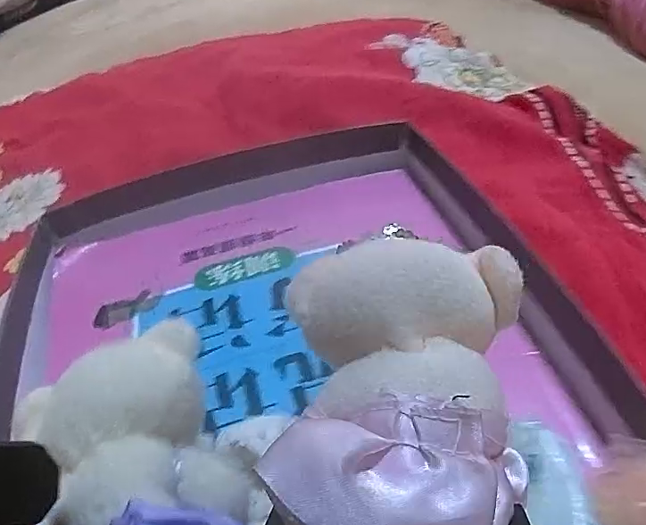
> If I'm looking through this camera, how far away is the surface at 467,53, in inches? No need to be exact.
19 inches
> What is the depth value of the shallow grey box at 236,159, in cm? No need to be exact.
31 centimeters
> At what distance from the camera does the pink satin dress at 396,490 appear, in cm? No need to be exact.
9 centimeters
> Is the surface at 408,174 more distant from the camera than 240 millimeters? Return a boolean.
true
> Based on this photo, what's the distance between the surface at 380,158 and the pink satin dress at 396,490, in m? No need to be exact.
0.26 meters
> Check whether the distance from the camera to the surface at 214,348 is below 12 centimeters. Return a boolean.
false
